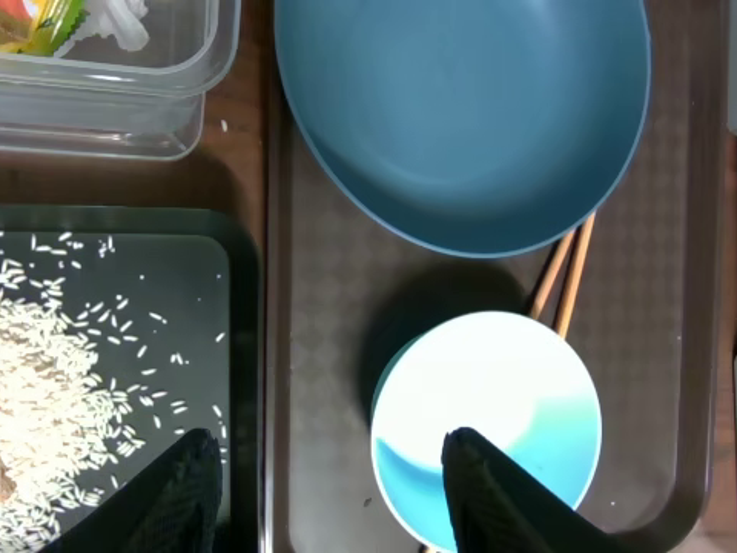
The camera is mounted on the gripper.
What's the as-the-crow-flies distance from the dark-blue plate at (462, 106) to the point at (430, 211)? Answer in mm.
65 mm
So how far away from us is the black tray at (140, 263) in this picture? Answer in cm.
23.3 cm
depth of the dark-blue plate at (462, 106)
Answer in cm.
29.1 cm
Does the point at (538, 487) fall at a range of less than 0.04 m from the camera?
no
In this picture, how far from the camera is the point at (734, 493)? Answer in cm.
36.7 cm
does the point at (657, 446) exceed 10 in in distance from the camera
yes
